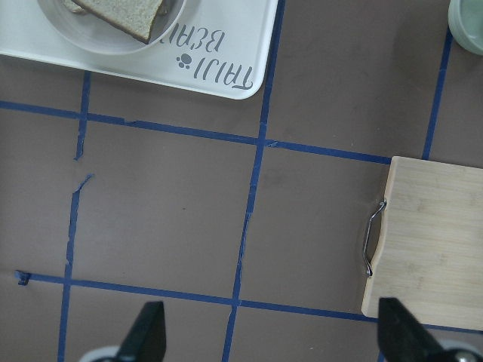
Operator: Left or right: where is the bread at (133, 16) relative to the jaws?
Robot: left
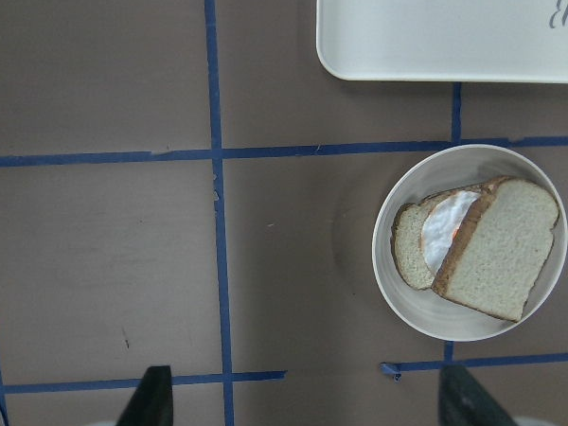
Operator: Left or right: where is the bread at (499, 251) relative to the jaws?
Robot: right
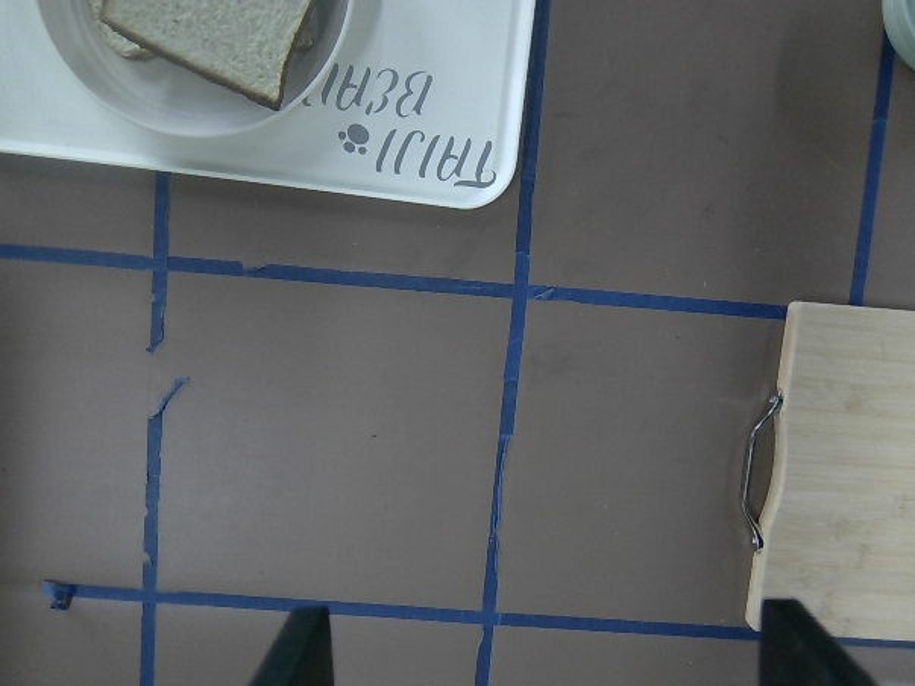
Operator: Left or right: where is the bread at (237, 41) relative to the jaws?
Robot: left
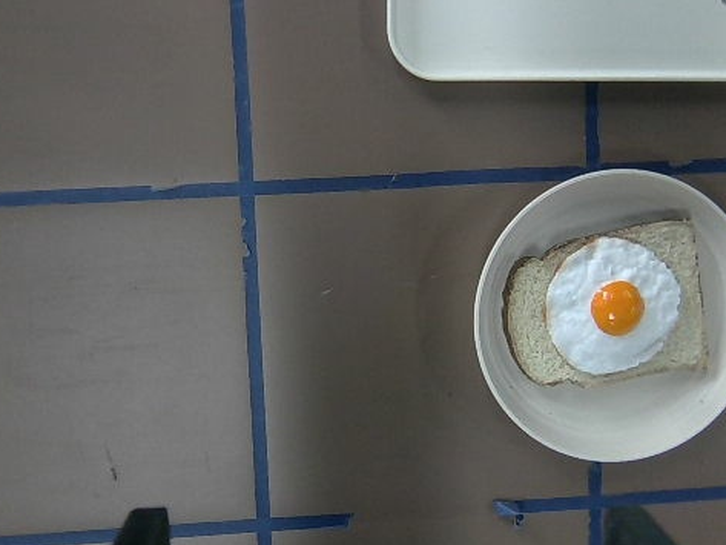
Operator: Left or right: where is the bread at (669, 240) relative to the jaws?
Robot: right
